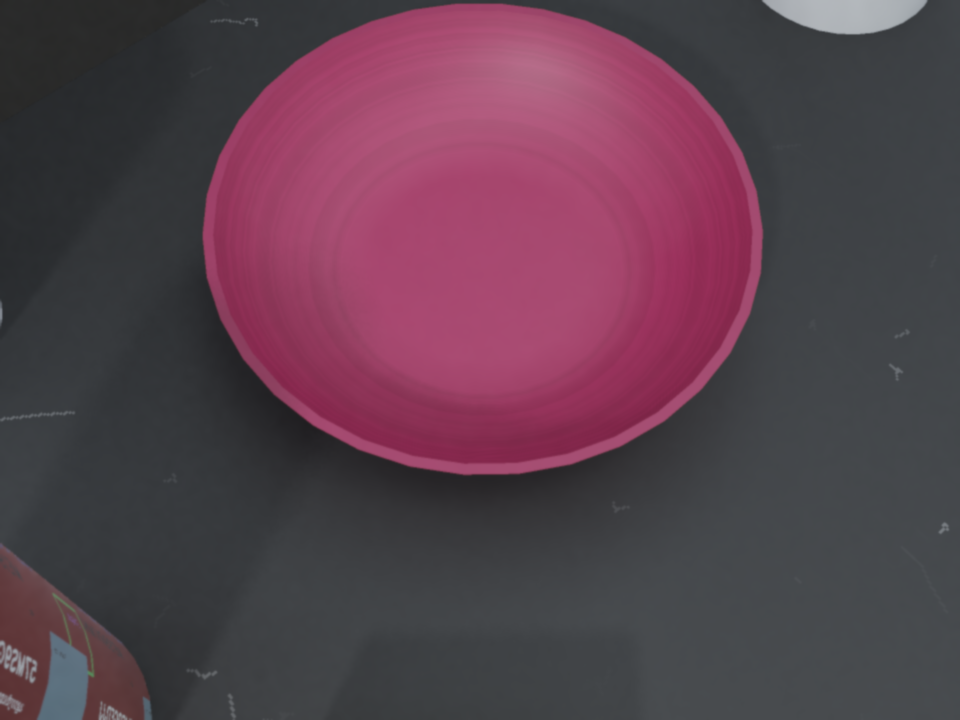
### What depth does the camera see the bowl at 482,239 at? No need to be exact. Spell it out.
Three hundred sixty-five millimetres.

### Where along the depth axis is point 669,227, counting from the camera? No need to be exact. Spell it out.
Three hundred fifty-nine millimetres.

### Guess how far point 489,163 is from the lens. No need to be exact. Spell it out.
Three hundred seventy-nine millimetres.

### How far does the bowl at 482,239 sit from point 304,619? No need to be exact. Spell it out.
One hundred thirty-three millimetres.

### In this image, is point 559,703 over 700 millimetres away from the camera?
No.

### Can you tell how far point 259,167 is from the camera? No need to be exact. Spell it out.
Three hundred fifty-two millimetres.

### Need to know the nearer one: point 304,619 or point 368,115.
Point 304,619.

### Point 623,237 is how far from the camera? No need to be exact. Spell it out.
Three hundred sixty-five millimetres.

